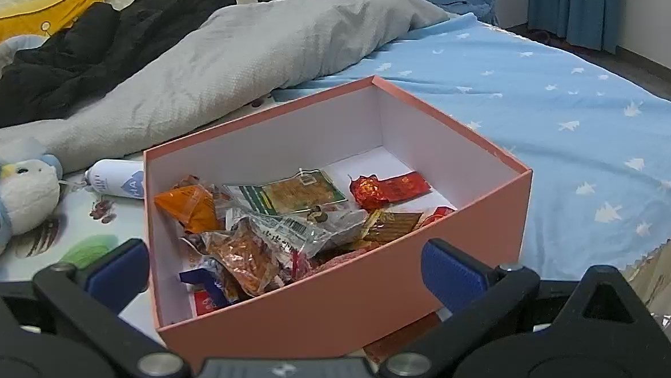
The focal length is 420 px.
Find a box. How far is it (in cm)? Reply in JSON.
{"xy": [337, 319], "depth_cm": 31.2}
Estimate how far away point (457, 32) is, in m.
0.982
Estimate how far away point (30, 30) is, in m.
1.654
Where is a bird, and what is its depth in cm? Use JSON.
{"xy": [23, 193], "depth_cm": 56.7}
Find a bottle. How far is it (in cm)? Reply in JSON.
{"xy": [117, 179], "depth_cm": 62.0}
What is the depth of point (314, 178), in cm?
57.4
